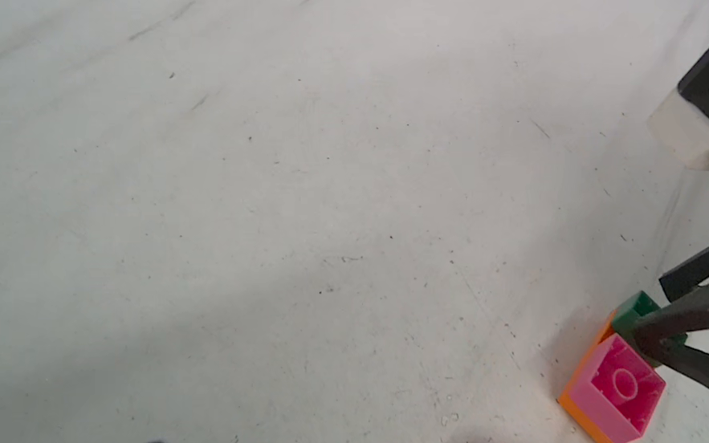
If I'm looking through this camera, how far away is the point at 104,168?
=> Estimated at 269 mm.
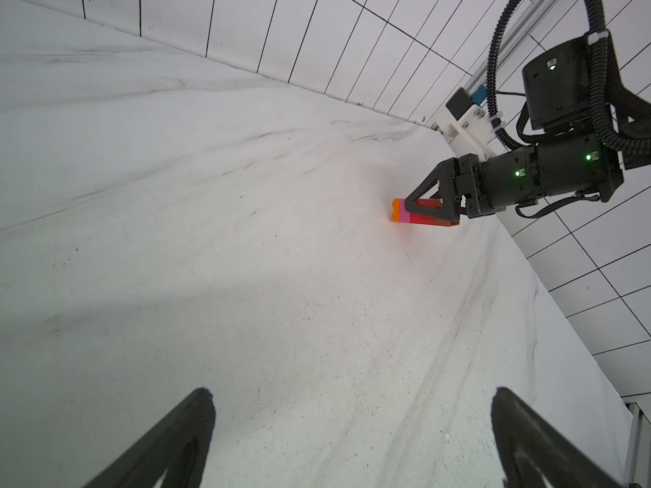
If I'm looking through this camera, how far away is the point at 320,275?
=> Estimated at 288 mm.
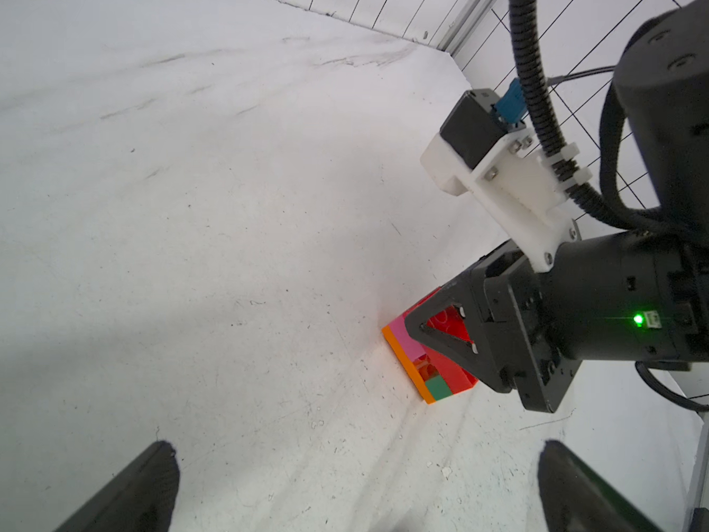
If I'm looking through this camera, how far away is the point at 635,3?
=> Estimated at 500 mm.
